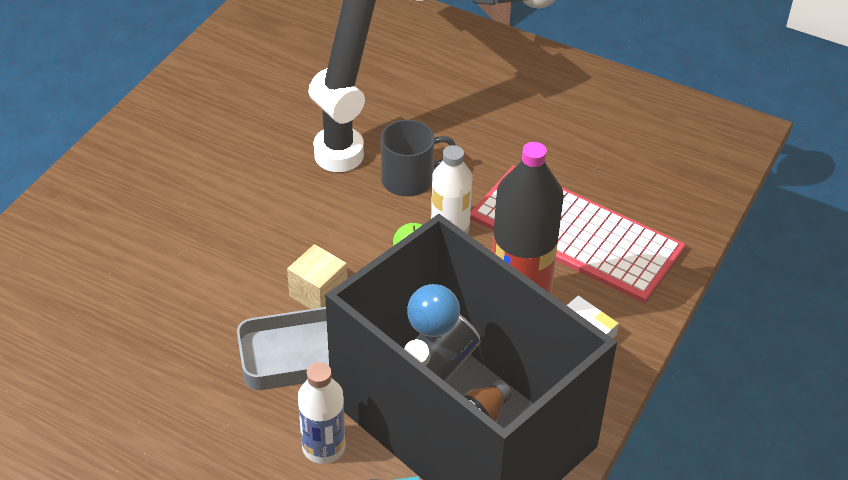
[request] Could you estimate how far the surface at <474, 189> is from the camera?
Options: 213 cm | 452 cm
[reply] 213 cm
[request] Report the depth value at the tray @ <282, 347>.
Options: 386 cm | 95 cm | 191 cm | 47 cm
[reply] 191 cm
[request] What's the camera depth reading for the bottle @ <529, 217>?
Options: 327 cm | 52 cm | 96 cm | 177 cm
[reply] 177 cm
[request] Can you measure the tray @ <282, 347> to the bottle @ <529, 217>?
Options: 76 cm | 40 cm
[reply] 40 cm
[request] I'd like the distance from the camera to the surface at <402, 268>.
Options: 92 cm | 178 cm | 48 cm | 25 cm
[reply] 178 cm
[request] Please tell me whether the surface at <388, 417> or the surface at <583, 28> is farther from the camera.
Options: the surface at <388, 417> | the surface at <583, 28>
[reply] the surface at <583, 28>
[request] Give the depth of the surface at <420, 425> relative to the camera.
Options: 98 cm | 169 cm
[reply] 169 cm
